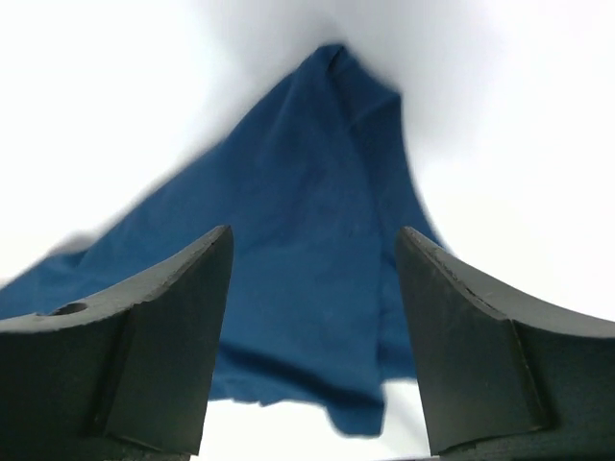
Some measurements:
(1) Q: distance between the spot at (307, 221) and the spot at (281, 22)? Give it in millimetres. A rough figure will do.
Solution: 107 millimeters
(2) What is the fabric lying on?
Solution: The white surface
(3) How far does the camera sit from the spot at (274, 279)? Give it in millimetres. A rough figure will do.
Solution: 251 millimeters
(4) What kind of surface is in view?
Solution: A plain white surface
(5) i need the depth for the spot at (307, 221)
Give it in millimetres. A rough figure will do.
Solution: 225 millimeters
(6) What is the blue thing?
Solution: It is a piece of dark blue cloth, partly folded.
